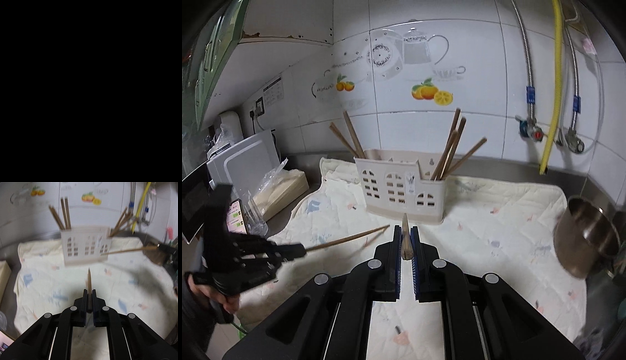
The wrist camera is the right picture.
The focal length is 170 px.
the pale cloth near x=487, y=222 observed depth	13.9 inches
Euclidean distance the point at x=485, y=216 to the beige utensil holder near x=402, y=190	8.1 inches
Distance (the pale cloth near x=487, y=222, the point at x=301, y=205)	19.4 inches
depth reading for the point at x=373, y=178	14.1 inches
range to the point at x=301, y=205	16.9 inches
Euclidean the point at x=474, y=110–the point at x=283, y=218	23.7 inches
